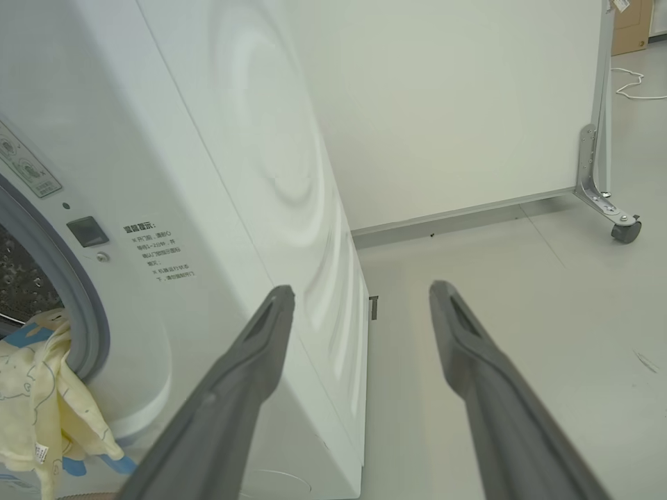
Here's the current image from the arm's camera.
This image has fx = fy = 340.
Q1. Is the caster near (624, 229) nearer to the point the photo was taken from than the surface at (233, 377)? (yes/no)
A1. no

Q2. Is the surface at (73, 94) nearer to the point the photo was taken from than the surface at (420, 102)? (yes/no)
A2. yes

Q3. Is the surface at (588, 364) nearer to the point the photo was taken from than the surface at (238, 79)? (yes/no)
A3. no

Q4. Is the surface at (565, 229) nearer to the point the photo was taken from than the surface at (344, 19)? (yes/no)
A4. no

